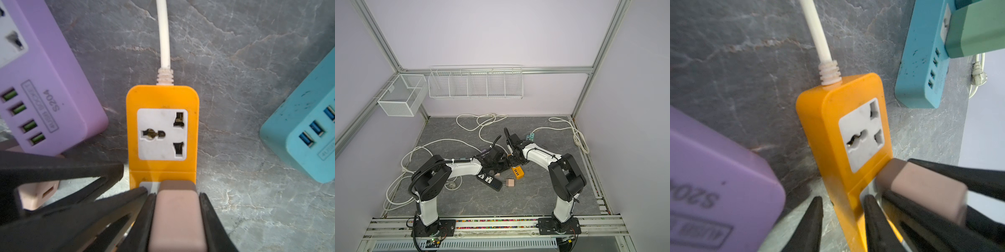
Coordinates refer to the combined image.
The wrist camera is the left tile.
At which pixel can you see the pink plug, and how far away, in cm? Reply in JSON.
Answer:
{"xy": [177, 217], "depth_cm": 7.1}

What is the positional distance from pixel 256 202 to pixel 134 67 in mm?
167

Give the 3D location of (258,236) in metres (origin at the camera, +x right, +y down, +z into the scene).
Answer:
(0.095, 0.107, 0.145)

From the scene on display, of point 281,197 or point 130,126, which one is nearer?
point 130,126

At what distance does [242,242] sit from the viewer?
0.483 feet

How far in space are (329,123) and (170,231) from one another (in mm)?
121

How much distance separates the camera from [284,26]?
0.106 m

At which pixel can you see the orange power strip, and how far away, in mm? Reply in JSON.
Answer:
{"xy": [161, 98], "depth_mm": 93}

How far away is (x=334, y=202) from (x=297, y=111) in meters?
0.114

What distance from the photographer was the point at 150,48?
11.6cm

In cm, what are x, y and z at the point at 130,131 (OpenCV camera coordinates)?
(-2.5, 0.3, 9.9)

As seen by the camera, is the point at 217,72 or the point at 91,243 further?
the point at 217,72

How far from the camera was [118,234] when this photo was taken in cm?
9.1

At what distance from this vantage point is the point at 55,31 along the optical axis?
0.111 meters

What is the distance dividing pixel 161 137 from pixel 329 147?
0.387ft

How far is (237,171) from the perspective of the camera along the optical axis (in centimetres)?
13.2

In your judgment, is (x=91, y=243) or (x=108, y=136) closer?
(x=91, y=243)

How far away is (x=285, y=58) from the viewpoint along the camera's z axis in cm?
11.1

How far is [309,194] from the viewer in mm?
133
